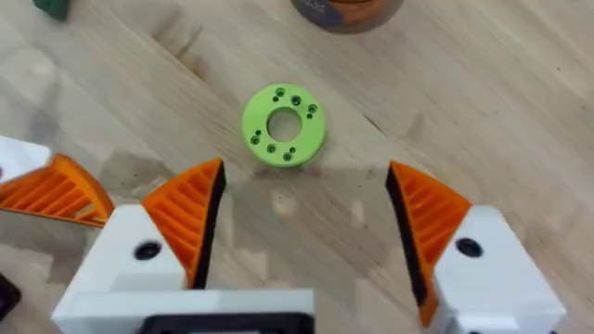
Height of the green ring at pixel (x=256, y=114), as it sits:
2.1 cm
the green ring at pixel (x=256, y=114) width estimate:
8.7 cm
